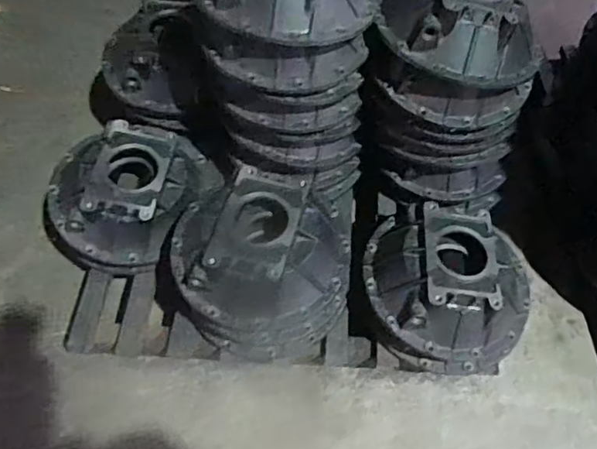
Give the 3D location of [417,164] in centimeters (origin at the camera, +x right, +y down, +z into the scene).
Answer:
(29.0, -14.6, 134.6)

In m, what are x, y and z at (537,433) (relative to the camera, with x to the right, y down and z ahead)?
(0.557, 0.486, 1.304)

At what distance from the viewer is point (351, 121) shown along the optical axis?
1.342 m

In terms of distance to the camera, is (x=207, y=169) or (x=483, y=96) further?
(x=207, y=169)

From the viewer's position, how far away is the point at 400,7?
1149 millimetres

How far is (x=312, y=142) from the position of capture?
52.21 inches

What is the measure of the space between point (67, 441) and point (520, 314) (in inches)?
43.18

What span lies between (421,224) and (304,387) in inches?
19.76

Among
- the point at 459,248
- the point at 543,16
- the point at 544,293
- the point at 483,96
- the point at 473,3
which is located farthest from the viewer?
the point at 543,16

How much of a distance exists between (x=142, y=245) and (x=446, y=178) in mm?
756

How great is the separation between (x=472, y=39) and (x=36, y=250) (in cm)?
126.1

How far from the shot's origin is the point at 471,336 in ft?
3.852

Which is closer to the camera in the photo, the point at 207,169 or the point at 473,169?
the point at 473,169

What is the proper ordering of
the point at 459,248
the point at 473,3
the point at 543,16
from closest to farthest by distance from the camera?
1. the point at 473,3
2. the point at 459,248
3. the point at 543,16

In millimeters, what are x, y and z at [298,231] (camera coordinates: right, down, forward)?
(2, 13, 1185)

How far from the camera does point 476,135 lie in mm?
1239

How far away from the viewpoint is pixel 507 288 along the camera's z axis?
47.03 inches

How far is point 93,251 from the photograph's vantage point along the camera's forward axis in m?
1.383

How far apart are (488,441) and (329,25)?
1014 mm

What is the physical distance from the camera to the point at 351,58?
1176 mm

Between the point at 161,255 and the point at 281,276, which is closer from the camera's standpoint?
the point at 281,276

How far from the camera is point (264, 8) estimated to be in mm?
1047

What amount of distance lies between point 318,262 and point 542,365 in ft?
2.090
